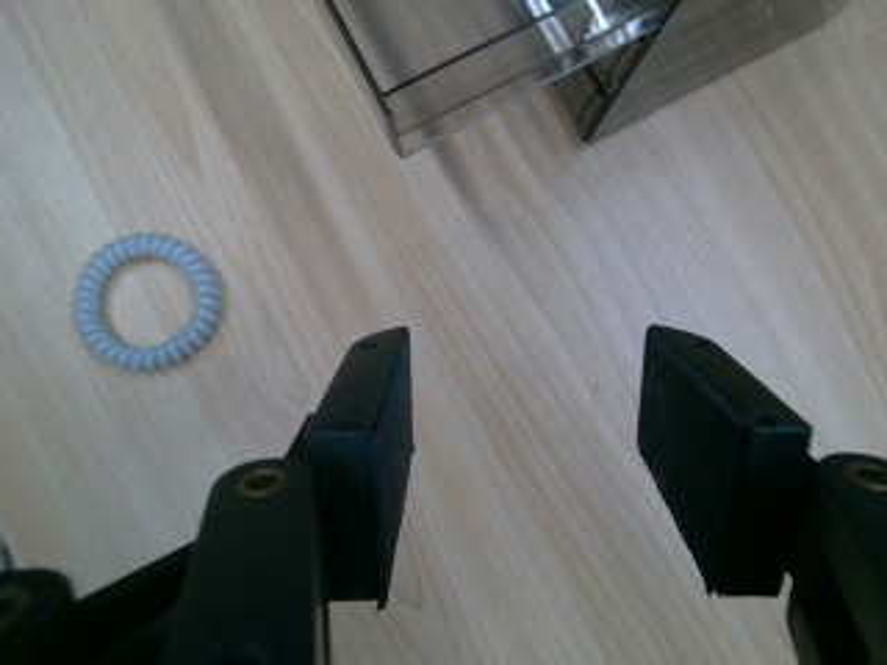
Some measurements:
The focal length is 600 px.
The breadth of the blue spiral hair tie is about 0.05 m.
